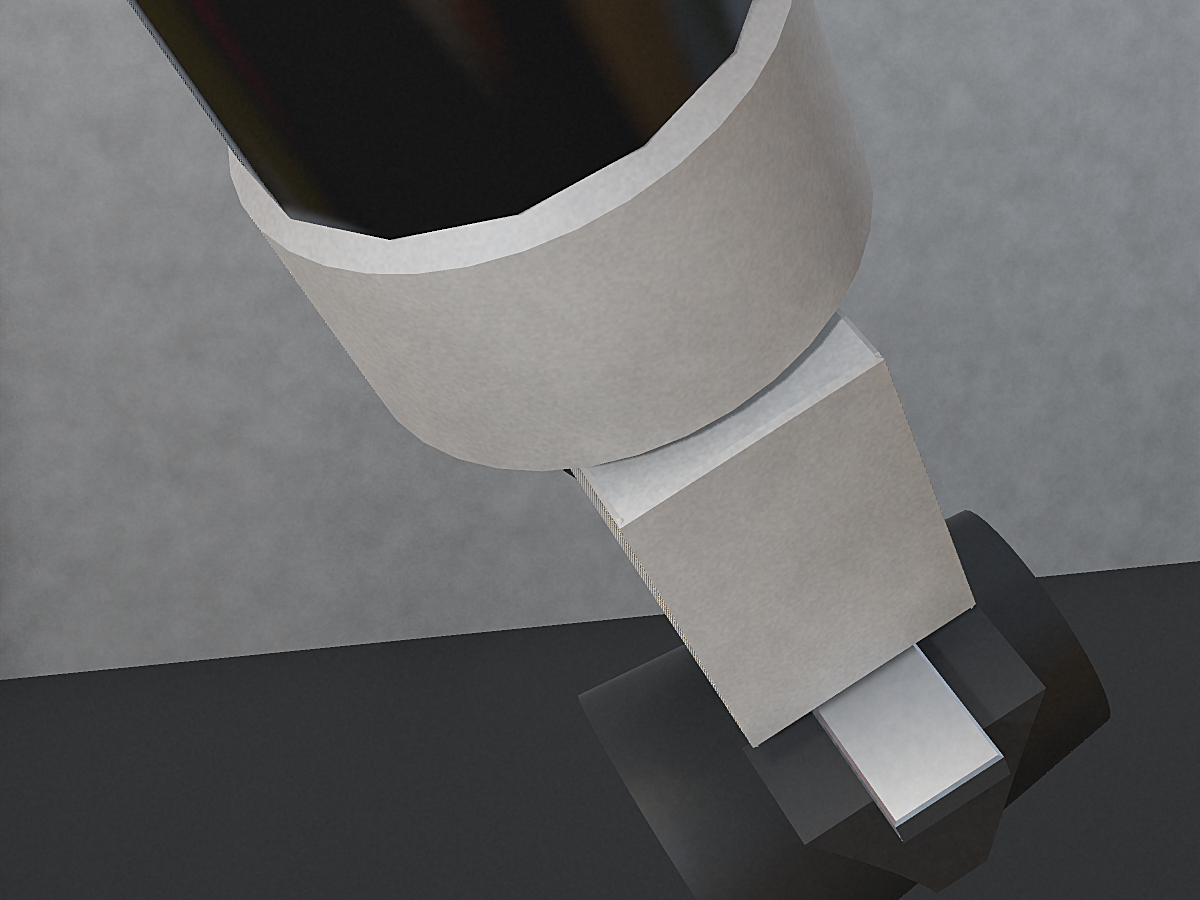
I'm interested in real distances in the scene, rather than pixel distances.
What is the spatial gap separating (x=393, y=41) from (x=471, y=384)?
4.9cm

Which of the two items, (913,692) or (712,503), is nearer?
(712,503)

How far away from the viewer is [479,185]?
0.624 ft

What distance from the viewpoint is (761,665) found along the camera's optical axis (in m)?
0.250

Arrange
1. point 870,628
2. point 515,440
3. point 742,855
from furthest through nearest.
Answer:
point 742,855 > point 870,628 > point 515,440

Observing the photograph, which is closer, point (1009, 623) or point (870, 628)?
point (870, 628)

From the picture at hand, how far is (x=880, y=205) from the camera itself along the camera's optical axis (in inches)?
115.31

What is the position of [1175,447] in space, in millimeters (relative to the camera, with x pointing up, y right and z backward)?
(4, 1006, -3240)

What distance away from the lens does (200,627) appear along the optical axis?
9.406 ft

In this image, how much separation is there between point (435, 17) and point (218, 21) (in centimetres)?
2.2

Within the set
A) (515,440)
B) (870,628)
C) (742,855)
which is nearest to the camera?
(515,440)

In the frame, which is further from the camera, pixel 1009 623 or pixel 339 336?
pixel 1009 623

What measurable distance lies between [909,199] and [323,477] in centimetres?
101.9

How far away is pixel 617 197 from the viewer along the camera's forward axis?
0.633ft

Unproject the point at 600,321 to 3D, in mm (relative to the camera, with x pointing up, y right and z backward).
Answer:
(14, 0, -204)

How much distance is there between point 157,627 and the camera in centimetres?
284.8

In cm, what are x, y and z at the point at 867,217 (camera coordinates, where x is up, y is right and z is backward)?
(2.9, 3.3, -22.9)

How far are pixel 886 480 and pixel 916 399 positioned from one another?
113.16 inches

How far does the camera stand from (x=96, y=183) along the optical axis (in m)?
2.595

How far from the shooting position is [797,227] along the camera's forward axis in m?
0.212

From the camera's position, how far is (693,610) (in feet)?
0.775

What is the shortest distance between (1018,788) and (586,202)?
0.178 metres

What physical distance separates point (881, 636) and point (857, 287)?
2750mm
